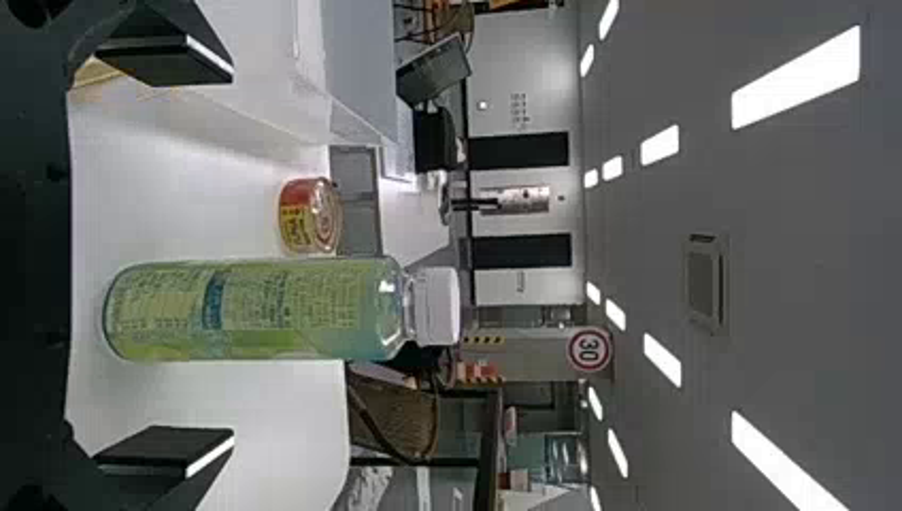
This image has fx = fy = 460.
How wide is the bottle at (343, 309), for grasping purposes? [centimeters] 4.8 cm
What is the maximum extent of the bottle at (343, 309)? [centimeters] 18.1 cm
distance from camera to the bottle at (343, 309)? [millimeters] 220 mm
